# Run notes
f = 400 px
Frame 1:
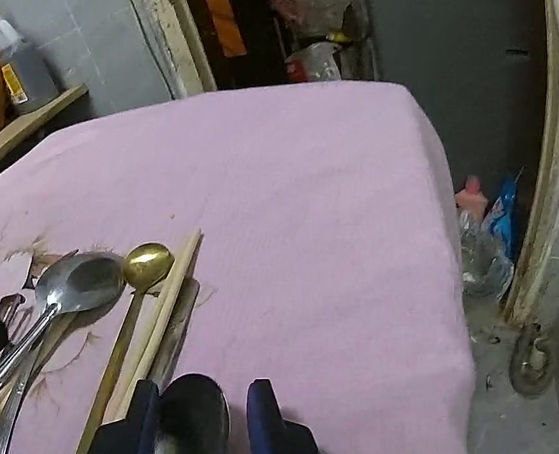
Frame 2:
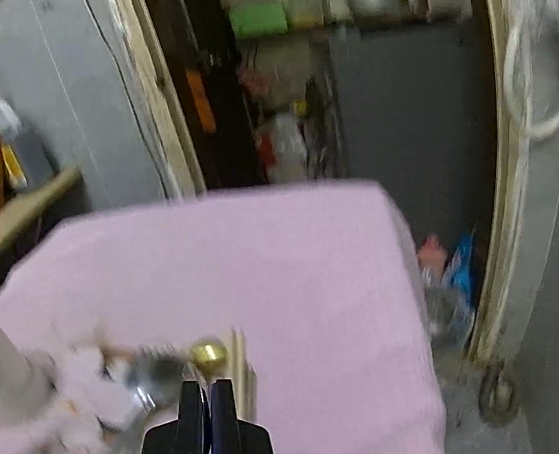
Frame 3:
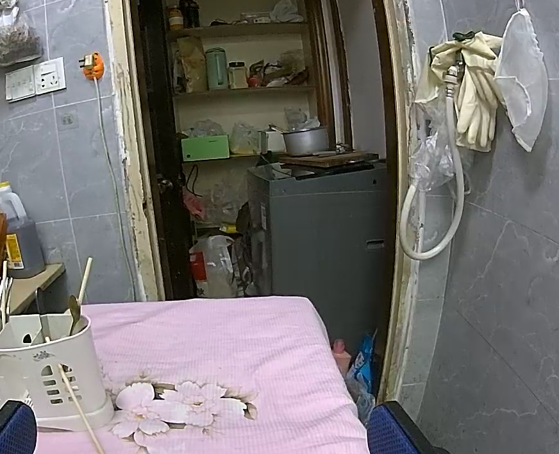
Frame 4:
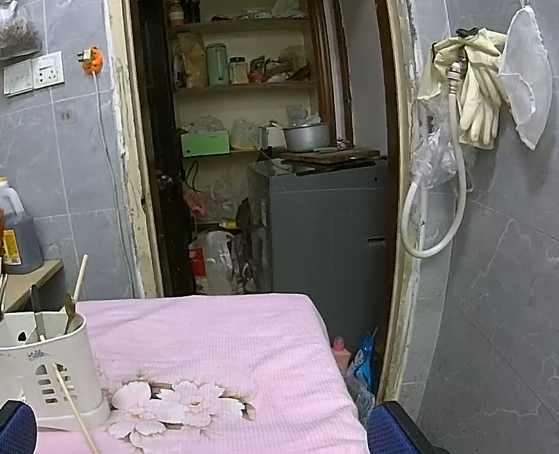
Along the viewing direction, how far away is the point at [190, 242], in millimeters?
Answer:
1913 mm.
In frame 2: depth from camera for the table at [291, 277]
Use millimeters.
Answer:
345 mm.
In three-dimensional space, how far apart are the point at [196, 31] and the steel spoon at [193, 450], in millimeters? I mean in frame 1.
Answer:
753 mm.
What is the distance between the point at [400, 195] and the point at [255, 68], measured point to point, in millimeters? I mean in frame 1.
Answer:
1306 mm.
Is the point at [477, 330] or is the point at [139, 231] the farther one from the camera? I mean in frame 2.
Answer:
The point at [477, 330].
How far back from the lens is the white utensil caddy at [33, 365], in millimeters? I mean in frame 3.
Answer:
335 mm.
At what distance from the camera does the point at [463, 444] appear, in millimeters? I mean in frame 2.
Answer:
830 mm.
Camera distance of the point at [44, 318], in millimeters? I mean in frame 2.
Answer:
339 mm.
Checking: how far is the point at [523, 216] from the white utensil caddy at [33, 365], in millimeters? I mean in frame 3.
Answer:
881 mm.
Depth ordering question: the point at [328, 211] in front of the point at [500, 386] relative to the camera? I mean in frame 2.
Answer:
Yes.
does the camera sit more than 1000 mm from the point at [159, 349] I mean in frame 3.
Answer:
No.
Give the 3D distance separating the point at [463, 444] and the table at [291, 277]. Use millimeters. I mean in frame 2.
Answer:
844 mm.
